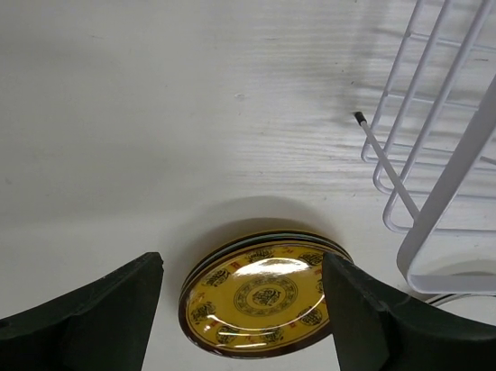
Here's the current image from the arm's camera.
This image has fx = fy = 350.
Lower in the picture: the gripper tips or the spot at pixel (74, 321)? the spot at pixel (74, 321)
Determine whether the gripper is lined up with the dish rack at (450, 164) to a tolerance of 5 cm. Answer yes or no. no
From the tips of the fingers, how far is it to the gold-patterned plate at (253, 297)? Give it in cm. 15.6 cm
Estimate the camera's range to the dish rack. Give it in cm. 12.6 cm
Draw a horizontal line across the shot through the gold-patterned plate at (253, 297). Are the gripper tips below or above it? above
